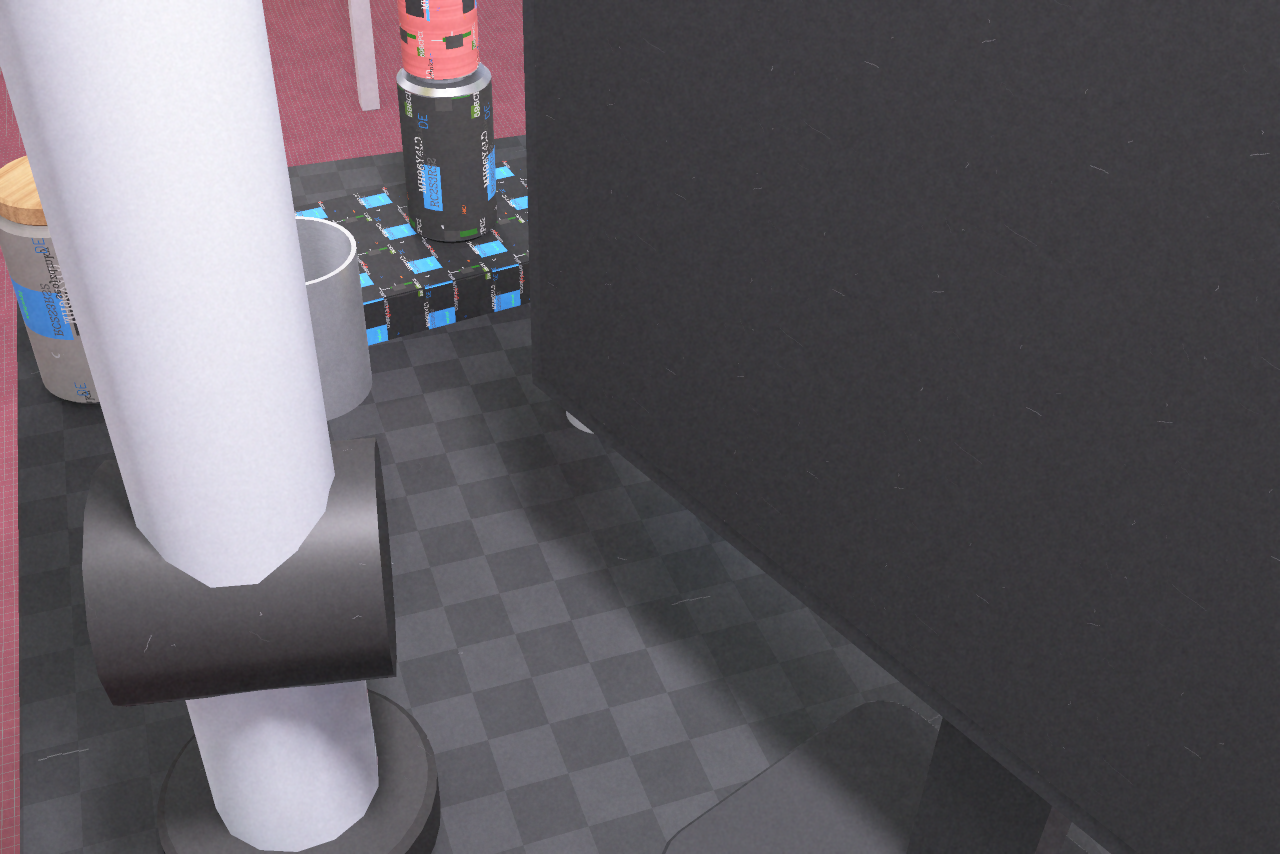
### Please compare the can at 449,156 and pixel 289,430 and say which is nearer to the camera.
Pixel 289,430.

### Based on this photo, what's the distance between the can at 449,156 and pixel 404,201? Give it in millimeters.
107 mm.

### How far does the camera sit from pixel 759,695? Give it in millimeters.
715 mm.

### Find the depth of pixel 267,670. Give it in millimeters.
505 mm.

